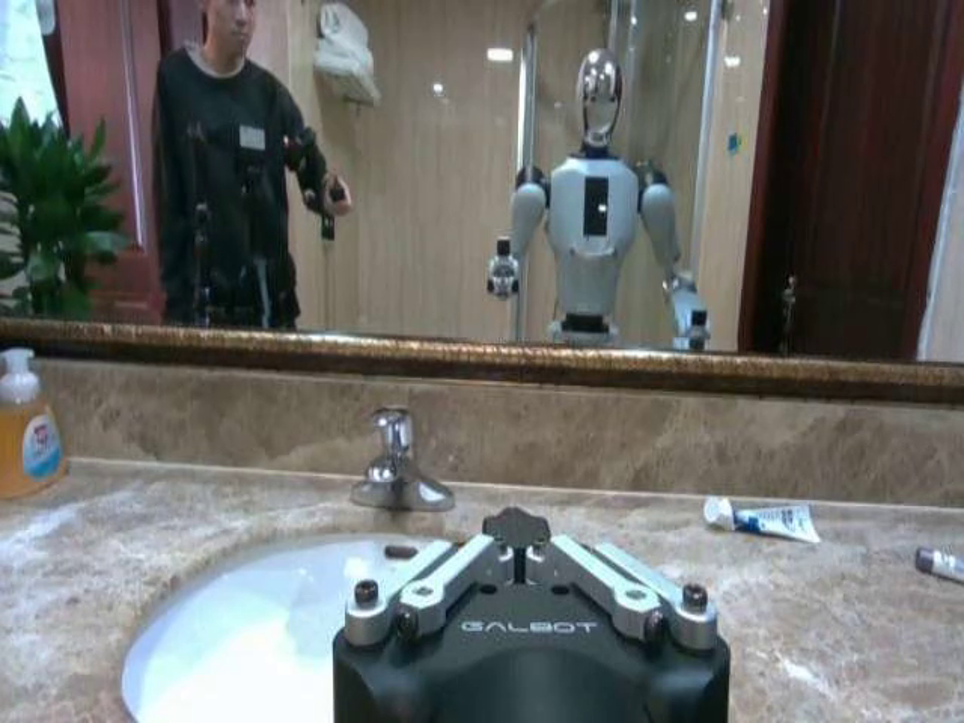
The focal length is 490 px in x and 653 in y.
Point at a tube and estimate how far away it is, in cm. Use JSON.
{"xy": [791, 523], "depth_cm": 71.7}
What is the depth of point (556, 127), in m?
2.915
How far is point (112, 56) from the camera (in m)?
1.889
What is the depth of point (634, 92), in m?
2.798
